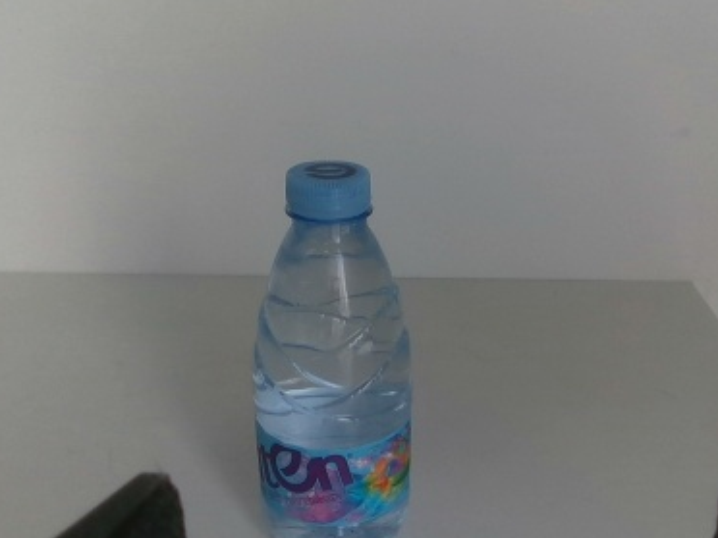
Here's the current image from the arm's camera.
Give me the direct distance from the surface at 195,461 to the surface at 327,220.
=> 180 millimeters
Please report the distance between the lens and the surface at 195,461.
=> 444 millimeters
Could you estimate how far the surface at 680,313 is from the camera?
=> 601 millimeters
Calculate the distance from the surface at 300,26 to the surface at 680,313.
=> 327 millimeters
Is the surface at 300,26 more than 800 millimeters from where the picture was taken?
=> no
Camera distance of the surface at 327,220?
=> 325 millimeters
